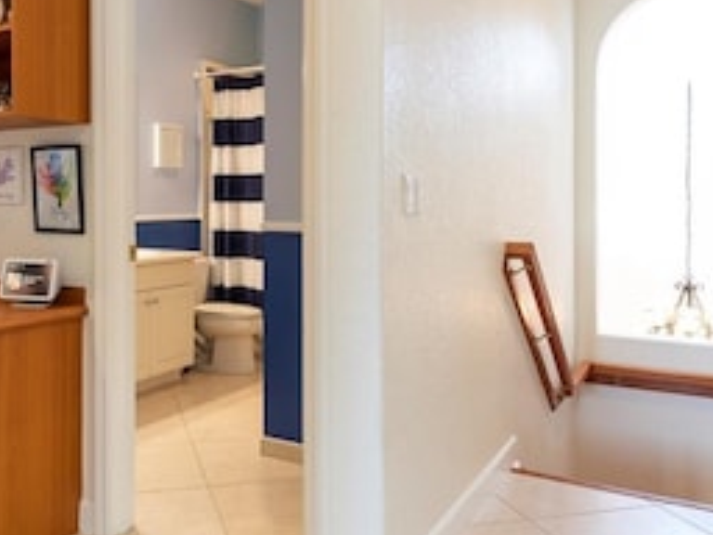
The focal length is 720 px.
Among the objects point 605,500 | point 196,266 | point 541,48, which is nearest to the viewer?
point 605,500

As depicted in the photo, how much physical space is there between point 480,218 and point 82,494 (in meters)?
1.67

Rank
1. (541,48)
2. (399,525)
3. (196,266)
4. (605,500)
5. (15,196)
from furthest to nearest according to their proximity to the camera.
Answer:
(196,266), (541,48), (605,500), (15,196), (399,525)

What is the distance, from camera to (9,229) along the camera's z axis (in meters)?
2.40

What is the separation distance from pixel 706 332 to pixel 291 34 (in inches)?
123

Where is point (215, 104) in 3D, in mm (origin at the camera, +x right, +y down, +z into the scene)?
(-1029, -1165, 4994)

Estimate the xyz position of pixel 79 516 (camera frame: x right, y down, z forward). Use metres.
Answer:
(-0.92, 0.81, 2.28)

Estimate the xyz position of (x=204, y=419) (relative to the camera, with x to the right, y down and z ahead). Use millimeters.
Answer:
(-802, 772, 3653)

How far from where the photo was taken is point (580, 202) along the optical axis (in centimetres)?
460

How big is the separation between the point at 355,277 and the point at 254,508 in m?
1.16

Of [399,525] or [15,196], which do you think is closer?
[399,525]

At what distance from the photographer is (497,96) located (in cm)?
283

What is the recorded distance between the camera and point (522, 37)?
320 centimetres

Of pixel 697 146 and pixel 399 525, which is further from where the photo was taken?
pixel 697 146

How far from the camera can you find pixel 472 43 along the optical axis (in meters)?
2.50

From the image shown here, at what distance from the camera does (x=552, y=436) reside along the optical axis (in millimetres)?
4096

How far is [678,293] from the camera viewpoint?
480 cm

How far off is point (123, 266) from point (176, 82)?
9.96 ft

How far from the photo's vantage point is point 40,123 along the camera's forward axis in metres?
2.22

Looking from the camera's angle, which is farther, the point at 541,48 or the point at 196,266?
the point at 196,266

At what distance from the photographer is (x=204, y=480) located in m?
2.84

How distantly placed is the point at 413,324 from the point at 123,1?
1.35m

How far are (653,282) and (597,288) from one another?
0.48 meters
